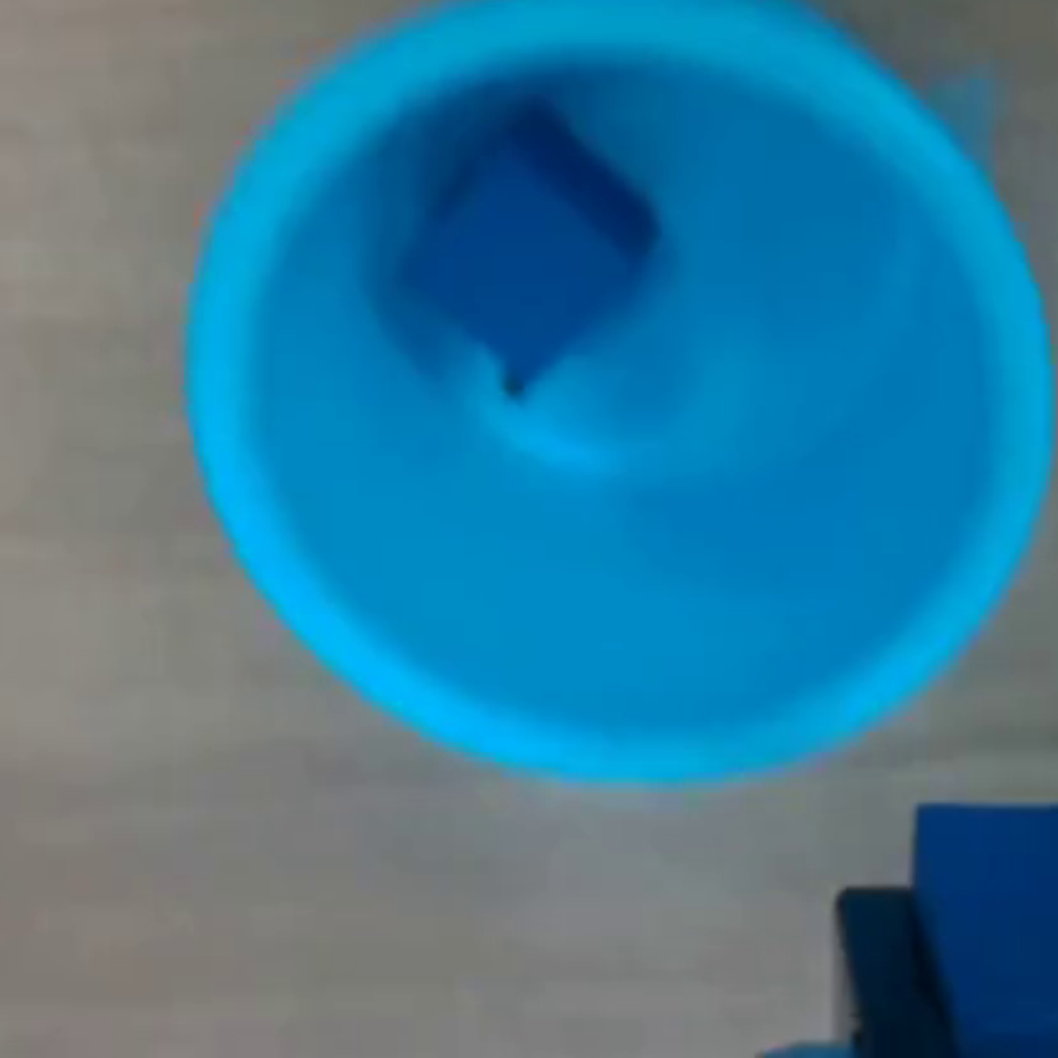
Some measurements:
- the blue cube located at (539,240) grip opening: 33 millimetres.
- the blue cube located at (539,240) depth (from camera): 212 millimetres.
